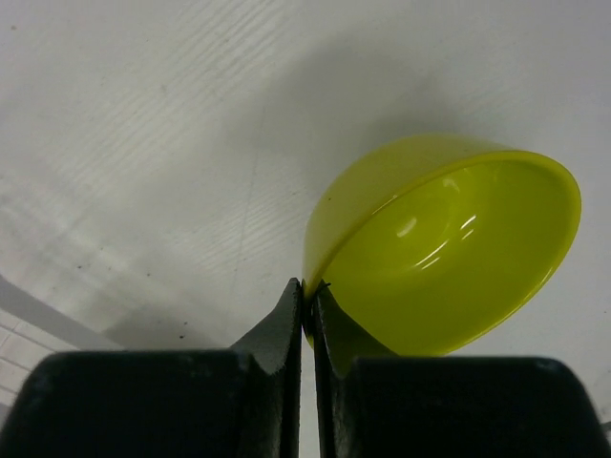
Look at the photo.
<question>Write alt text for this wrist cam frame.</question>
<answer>A gripper holds a shiny bowl-like object by its rim above a pale, speckled surface.</answer>
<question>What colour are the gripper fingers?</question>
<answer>The gripper fingers are black.</answer>
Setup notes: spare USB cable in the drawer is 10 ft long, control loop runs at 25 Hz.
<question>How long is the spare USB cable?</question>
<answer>10 ft</answer>
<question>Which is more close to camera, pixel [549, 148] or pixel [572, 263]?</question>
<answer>pixel [549, 148]</answer>
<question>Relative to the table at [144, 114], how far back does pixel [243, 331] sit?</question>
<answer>7.4 centimeters</answer>
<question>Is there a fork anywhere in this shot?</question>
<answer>No, there's no fork in view.</answer>
